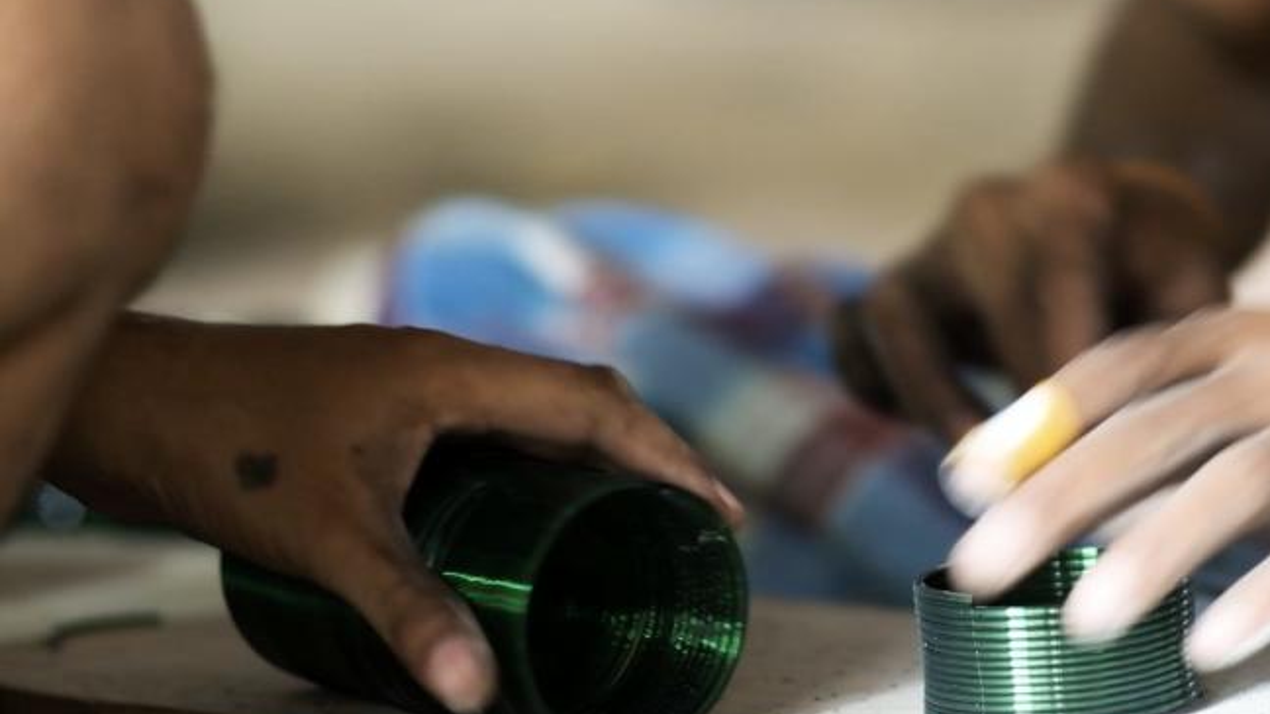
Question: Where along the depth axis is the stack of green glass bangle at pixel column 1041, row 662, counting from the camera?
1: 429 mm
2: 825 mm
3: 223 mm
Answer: 2

